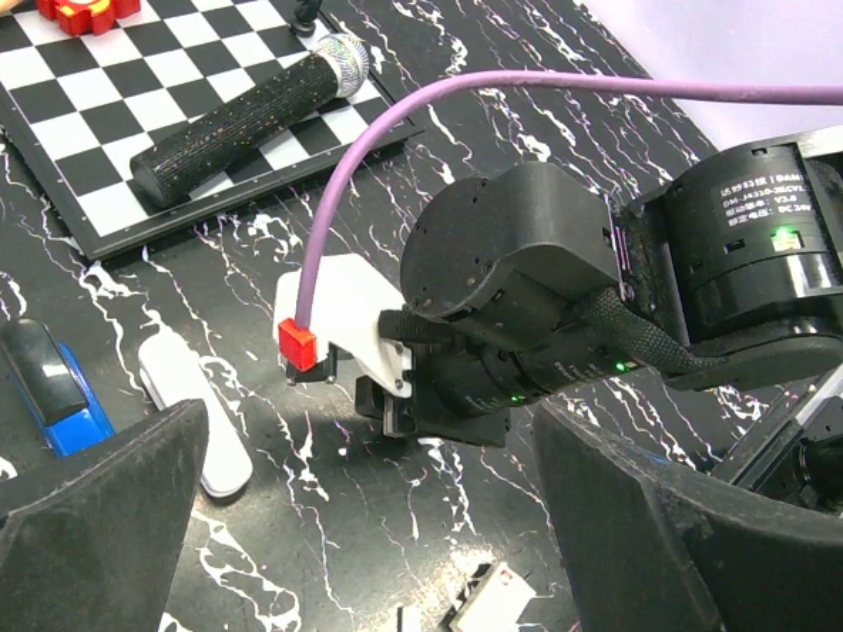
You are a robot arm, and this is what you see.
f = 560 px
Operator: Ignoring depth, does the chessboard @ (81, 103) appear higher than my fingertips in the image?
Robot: Yes.
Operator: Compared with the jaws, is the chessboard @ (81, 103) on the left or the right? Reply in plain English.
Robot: Looks like left.
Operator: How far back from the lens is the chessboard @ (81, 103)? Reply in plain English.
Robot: Roughly 42.3 centimeters.
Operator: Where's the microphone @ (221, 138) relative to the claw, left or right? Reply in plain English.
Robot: The microphone @ (221, 138)? left.
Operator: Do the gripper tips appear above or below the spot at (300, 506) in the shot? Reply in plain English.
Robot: In the shot, the gripper tips are above the spot at (300, 506).
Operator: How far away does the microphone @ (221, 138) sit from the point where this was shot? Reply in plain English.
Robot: Looks like 41.1 centimeters.
